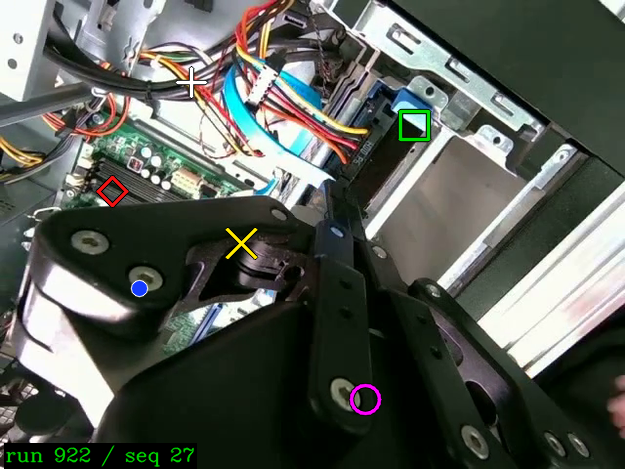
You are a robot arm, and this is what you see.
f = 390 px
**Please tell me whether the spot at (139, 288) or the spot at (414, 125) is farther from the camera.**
Of the spot at (139, 288) and the spot at (414, 125), the one sitting further away is the spot at (414, 125).

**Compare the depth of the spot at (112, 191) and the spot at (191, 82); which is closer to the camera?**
Out of the spot at (112, 191) and the spot at (191, 82), closest to the camera is the spot at (191, 82).

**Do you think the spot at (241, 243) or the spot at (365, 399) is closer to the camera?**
Out of the spot at (241, 243) and the spot at (365, 399), closest to the camera is the spot at (365, 399).

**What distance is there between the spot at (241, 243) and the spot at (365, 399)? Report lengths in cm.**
Taking depth into account, the spot at (241, 243) and the spot at (365, 399) are 5.4 centimeters apart.

